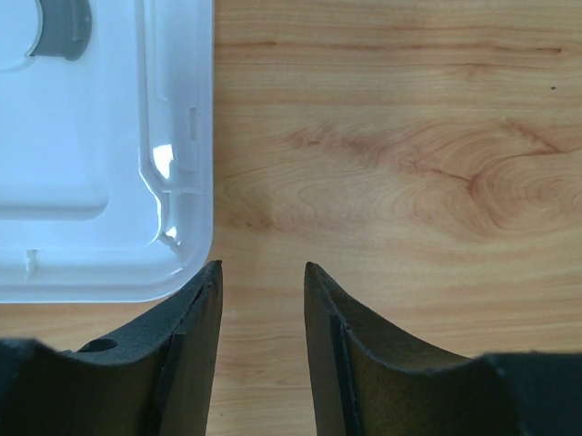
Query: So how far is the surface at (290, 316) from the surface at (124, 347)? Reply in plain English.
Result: roughly 13.4 centimetres
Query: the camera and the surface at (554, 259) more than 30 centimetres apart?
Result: nope
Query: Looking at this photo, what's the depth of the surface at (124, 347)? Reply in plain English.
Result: I'd say 6.8 centimetres.
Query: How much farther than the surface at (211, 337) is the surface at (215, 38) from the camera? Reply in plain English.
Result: The gap is 4.0 centimetres.
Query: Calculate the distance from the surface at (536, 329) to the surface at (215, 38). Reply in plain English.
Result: My estimate is 22.1 centimetres.
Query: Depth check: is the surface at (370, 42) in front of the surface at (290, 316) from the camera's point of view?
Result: yep
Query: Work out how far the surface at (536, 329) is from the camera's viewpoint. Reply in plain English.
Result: Maybe 22.2 centimetres.
